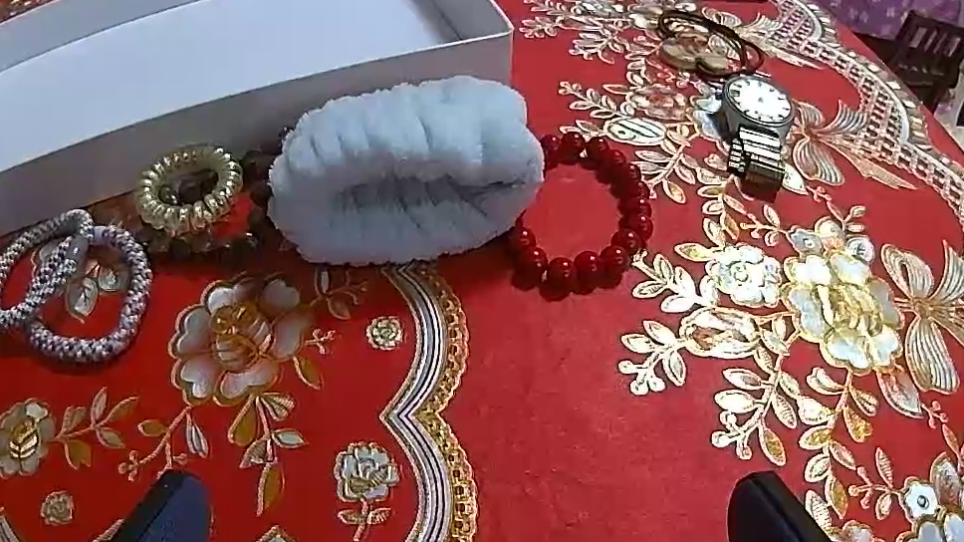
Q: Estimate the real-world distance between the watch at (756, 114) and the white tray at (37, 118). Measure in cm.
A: 36.1 cm
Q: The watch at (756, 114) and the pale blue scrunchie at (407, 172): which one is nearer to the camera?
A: The pale blue scrunchie
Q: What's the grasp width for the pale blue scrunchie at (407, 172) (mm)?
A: 53 mm
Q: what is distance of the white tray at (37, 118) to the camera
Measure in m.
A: 0.268 m
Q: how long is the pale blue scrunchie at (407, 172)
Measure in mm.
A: 78 mm
